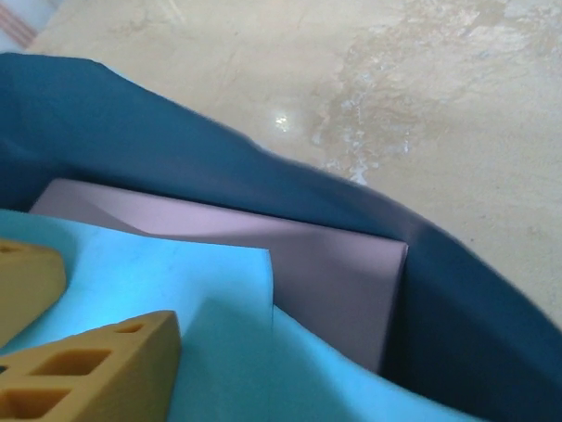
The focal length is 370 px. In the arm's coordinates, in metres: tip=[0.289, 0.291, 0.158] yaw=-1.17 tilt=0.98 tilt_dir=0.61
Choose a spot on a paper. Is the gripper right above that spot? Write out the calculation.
Paper: at (124, 275)
Going straight down, the gripper lands at: (297, 328)
Error right in the picture ≈ -0.055 m
Error up in the picture ≈ 0.017 m
Picture right, in the arm's axes = (cos(yaw), sin(yaw)) = (cos(-1.17), sin(-1.17)) = (0.390, -0.921)
Picture up, in the arm's axes = (-sin(yaw), cos(yaw)) = (0.921, 0.390)
Move = error right * picture right + error up * picture up = -0.055 * (0.390, -0.921) + 0.017 * (0.921, 0.390) = (-0.006, 0.057) m
Target = tip + move = (0.289, 0.291) + (-0.006, 0.057) = (0.283, 0.348) m
Length of the move = sqrt((-0.006)^2 + 0.057^2) = 0.057 m
Lined up (within 0.02 m)? 0.057 >= 0.02, so no
